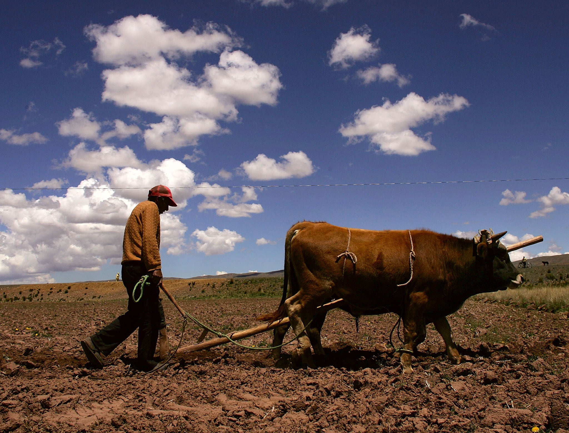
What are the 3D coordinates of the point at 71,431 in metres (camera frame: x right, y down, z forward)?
(-1.78, 1.80, 3.60)

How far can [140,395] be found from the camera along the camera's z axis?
4.54 m

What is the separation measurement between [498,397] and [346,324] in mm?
7112

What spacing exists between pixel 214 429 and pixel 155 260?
2691 mm

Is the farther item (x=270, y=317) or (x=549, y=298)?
(x=549, y=298)

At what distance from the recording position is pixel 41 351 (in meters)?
6.72

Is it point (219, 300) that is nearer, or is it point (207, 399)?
point (207, 399)

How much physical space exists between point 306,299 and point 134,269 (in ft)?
7.91

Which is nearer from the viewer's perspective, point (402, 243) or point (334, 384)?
point (334, 384)

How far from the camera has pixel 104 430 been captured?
11.9 ft

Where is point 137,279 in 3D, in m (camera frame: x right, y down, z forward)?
(-1.98, 0.85, 5.80)

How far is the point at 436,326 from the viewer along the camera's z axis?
6.79 m

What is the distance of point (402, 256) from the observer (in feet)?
20.4

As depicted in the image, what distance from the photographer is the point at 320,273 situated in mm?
6164

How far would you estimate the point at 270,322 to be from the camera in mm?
6520

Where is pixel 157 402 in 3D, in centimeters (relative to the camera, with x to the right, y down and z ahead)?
(-130, 189, 439)

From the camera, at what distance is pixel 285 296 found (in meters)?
7.06

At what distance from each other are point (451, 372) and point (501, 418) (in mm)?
1601

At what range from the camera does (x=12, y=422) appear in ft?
12.2

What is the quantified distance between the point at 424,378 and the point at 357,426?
1.66 meters

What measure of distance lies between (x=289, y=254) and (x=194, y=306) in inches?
560

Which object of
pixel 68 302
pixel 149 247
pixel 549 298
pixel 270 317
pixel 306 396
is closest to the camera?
pixel 306 396

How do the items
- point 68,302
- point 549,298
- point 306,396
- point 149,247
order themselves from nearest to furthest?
point 306,396 → point 149,247 → point 549,298 → point 68,302
